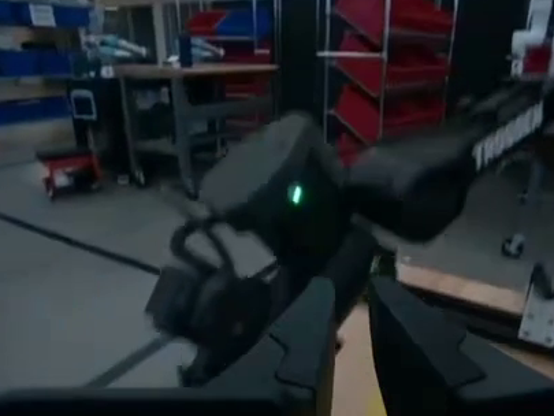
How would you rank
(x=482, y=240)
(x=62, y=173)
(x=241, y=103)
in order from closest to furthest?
1. (x=482, y=240)
2. (x=62, y=173)
3. (x=241, y=103)

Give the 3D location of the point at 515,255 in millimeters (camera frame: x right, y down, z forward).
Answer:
(1408, 278, 2490)

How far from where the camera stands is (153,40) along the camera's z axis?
5327 mm

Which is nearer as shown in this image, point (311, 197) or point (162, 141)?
point (311, 197)

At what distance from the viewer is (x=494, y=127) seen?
323mm

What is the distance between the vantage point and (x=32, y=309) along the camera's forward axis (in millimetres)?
2162

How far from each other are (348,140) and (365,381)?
9.152 feet

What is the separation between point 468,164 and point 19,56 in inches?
240.79

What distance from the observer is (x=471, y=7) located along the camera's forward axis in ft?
13.064

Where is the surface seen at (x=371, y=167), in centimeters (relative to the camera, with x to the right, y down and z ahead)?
(6.2, -2.6, 28.6)

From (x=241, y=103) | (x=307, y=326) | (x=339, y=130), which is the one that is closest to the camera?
(x=307, y=326)

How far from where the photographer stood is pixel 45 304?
221.0 cm

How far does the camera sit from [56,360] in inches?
71.12

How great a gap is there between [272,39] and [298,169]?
487.0 cm

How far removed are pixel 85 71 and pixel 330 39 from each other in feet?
6.716

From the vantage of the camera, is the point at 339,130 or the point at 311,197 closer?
the point at 311,197

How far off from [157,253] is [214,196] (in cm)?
255.8

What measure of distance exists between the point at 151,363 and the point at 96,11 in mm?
5147

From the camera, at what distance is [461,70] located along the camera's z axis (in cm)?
413.7

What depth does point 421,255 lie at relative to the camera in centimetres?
255.3

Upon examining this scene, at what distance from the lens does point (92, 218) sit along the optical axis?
10.801 ft

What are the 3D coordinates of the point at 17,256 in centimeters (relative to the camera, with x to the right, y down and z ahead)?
(-151.4, 28.7, 271.1)

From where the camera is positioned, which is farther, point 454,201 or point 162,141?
point 162,141
